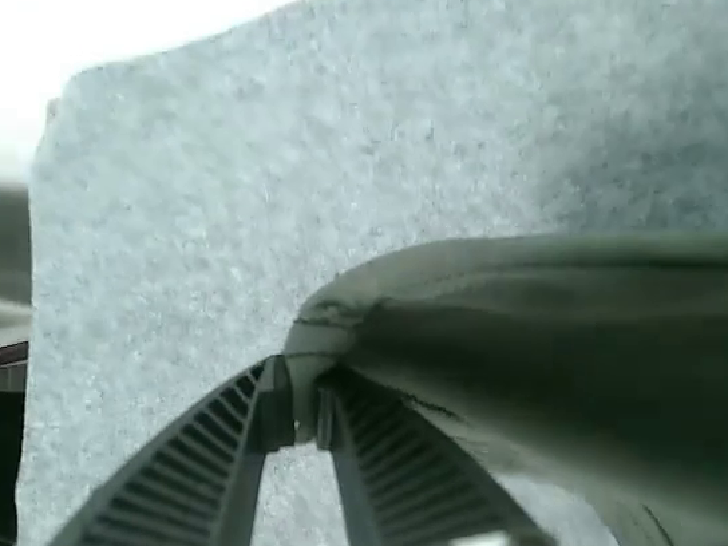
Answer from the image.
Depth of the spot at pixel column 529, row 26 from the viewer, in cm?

33.6 cm.

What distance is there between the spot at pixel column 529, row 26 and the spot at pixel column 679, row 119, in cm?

9.5 cm.

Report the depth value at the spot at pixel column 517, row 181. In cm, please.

32.0 cm.

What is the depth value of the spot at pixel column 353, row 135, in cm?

36.7 cm.

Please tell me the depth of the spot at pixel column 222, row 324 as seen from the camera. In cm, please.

37.8 cm.

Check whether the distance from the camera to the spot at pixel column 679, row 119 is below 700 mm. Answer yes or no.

Yes.

